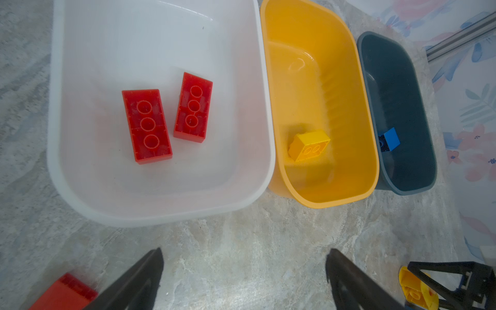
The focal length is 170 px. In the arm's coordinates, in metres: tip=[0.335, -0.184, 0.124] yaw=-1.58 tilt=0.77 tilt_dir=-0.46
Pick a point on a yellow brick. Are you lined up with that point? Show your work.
Yellow brick: at (308, 145)
Spot straight below the gripper: (203, 228)
Error right in the picture ≈ 0.123 m
Error up in the picture ≈ 0.093 m
Picture right, in the arm's axes = (cos(yaw), sin(yaw)) = (cos(-1.58), sin(-1.58)) = (-0.009, -1.000)
Picture up, in the arm's axes = (-sin(yaw), cos(yaw)) = (1.000, -0.009)
Move = error right × picture right + error up × picture up = 0.123 × (-0.009, -1.000) + 0.093 × (1.000, -0.009) = (0.092, -0.124) m
Goal = tip + move = (0.335, -0.184) + (0.092, -0.124) = (0.427, -0.308) m
Distance to move = √(0.092² + (-0.124)²) = 0.154 m
Lined up (within 0.02 m)? 0.154 ≥ 0.02, so no
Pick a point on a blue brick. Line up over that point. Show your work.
Blue brick: at (390, 138)
Spot straight below the gripper: (203, 228)
Error right in the picture ≈ 0.320 m
Error up in the picture ≈ 0.127 m
Picture right, in the arm's axes = (cos(yaw), sin(yaw)) = (cos(-1.58), sin(-1.58)) = (-0.009, -1.000)
Picture up, in the arm's axes = (-sin(yaw), cos(yaw)) = (1.000, -0.009)
Move = error right × picture right + error up × picture up = 0.320 × (-0.009, -1.000) + 0.127 × (1.000, -0.009) = (0.124, -0.321) m
Goal = tip + move = (0.335, -0.184) + (0.124, -0.321) = (0.459, -0.505) m
Distance to move = √(0.124² + (-0.321)²) = 0.344 m
Lined up already (within 0.02 m)? 0.344 ≥ 0.02, so no
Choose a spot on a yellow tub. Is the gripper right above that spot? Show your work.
Yellow tub: at (335, 201)
Spot straight below the gripper: (203, 228)
Error right in the picture ≈ 0.131 m
Error up in the picture ≈ 0.027 m
Picture right, in the arm's axes = (cos(yaw), sin(yaw)) = (cos(-1.58), sin(-1.58)) = (-0.009, -1.000)
Picture up, in the arm's axes = (-sin(yaw), cos(yaw)) = (1.000, -0.009)
Move = error right × picture right + error up × picture up = 0.131 × (-0.009, -1.000) + 0.027 × (1.000, -0.009) = (0.026, -0.131) m
Goal = tip + move = (0.335, -0.184) + (0.026, -0.131) = (0.361, -0.315) m
Distance to move = √(0.026² + (-0.131)²) = 0.134 m
Lined up (within 0.02 m)? 0.134 ≥ 0.02, so no
